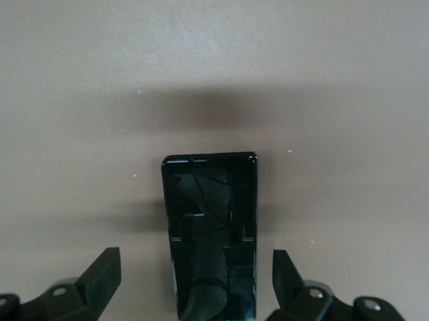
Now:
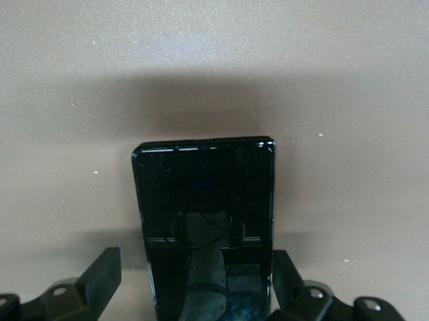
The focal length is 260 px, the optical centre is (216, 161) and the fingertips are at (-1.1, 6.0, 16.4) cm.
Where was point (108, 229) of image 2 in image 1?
[137, 199]
